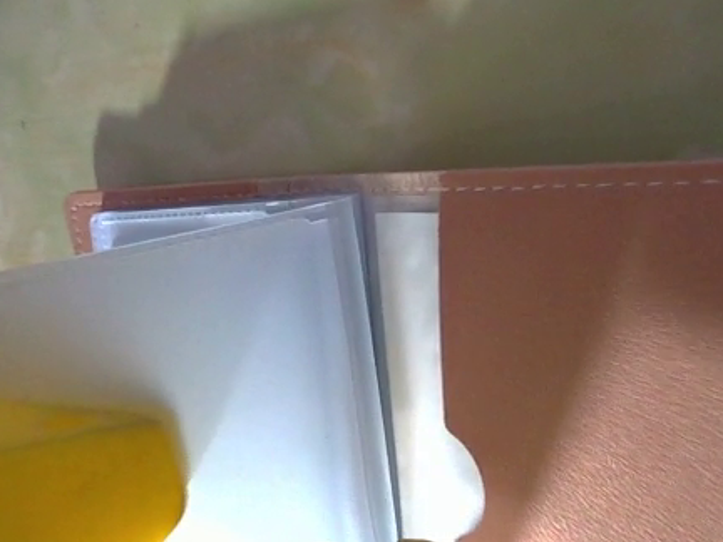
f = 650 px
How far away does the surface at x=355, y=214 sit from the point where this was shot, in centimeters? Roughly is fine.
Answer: Its depth is about 11 cm.
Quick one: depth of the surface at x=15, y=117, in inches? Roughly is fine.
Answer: That's 7 in.
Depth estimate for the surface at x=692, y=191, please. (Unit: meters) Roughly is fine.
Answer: About 0.08 m from the camera.
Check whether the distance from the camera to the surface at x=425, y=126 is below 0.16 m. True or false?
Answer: True
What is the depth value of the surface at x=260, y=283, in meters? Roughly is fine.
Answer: The camera is 0.10 m from the surface at x=260, y=283.
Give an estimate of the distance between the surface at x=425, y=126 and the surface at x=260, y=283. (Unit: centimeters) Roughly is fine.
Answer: Looks like 4 cm.
